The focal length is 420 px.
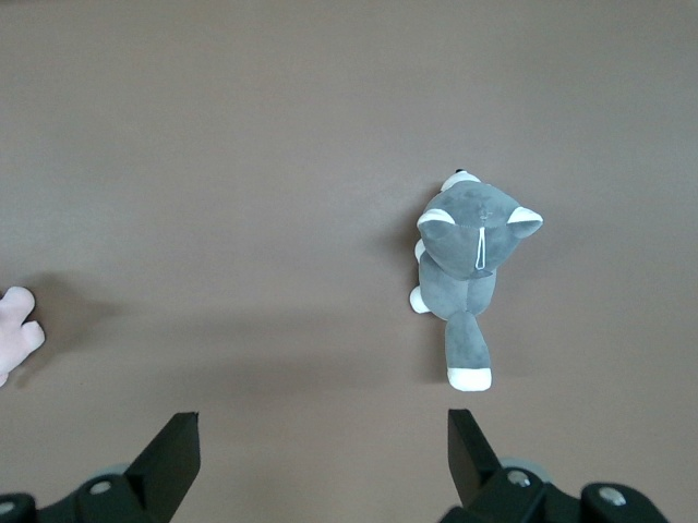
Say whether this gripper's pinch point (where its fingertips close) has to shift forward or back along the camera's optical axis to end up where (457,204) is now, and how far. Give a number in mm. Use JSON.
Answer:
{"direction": "forward", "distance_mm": 310}

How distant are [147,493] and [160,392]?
1.875ft

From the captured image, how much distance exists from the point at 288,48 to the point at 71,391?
59.7cm

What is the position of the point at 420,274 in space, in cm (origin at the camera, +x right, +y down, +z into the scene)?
(9.3, 1.5, 57.3)

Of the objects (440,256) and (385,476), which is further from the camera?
(385,476)

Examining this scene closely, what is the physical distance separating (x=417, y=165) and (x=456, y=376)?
300 millimetres

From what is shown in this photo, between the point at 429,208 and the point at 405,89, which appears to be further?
the point at 405,89

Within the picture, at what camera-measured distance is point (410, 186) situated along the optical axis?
24.18 inches

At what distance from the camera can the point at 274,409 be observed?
2.051 feet

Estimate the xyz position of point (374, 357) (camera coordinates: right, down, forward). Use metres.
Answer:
(0.034, 0.140, 0.623)

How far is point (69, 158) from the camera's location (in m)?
0.61

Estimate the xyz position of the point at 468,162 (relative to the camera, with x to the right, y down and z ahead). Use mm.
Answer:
(170, -146, 613)

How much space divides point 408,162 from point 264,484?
524 mm

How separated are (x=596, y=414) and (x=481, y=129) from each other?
0.46 m

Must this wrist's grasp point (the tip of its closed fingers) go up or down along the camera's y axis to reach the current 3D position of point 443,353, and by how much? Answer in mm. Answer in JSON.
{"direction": "down", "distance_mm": 74}

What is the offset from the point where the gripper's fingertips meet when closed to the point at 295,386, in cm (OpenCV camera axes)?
(-7.3, 12.3, 46.0)

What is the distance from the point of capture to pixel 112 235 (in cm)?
61.2

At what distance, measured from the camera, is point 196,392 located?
2.043 feet

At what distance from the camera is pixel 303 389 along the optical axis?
62.4cm

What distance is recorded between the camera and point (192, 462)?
0.15 m

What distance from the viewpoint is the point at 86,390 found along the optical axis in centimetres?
62.1

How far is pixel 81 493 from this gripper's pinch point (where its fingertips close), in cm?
8.3

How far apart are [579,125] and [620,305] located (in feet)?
0.90

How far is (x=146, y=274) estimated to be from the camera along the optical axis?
24.21 inches

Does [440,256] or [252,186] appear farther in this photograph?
[252,186]
